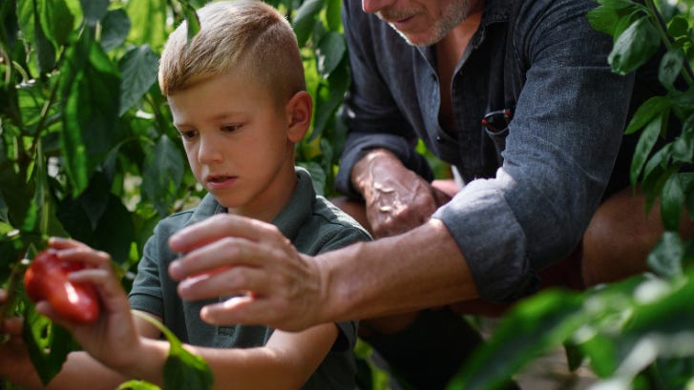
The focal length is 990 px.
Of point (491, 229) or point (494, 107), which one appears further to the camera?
point (494, 107)

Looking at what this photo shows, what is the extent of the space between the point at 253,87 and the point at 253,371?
1.50 feet

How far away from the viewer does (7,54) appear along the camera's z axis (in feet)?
2.86

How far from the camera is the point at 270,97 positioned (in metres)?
1.41

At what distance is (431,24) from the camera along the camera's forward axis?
66.7 inches

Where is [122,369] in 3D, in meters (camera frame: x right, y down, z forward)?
(-0.21, 0.17, 0.93)

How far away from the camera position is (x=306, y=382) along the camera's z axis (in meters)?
1.38

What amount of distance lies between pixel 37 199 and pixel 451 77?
117cm

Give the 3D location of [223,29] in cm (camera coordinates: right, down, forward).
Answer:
(-17, -23, 138)

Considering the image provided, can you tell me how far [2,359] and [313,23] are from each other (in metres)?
1.06

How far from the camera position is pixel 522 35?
166cm

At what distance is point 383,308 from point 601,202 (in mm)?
830

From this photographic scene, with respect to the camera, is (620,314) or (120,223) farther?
(120,223)

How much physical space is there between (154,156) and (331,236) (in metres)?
0.34

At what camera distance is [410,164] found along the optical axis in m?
2.10

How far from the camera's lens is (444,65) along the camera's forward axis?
1.95 metres

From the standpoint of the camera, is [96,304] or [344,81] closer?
[96,304]

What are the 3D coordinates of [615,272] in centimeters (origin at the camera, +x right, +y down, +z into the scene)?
(45, 13, 171)

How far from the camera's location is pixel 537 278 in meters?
1.33

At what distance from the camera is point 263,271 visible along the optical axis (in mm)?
888

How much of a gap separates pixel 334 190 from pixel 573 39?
73 cm

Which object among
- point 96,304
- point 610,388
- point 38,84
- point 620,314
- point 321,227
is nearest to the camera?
point 610,388

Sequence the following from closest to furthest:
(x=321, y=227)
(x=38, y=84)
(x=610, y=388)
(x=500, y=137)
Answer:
(x=610, y=388)
(x=38, y=84)
(x=321, y=227)
(x=500, y=137)
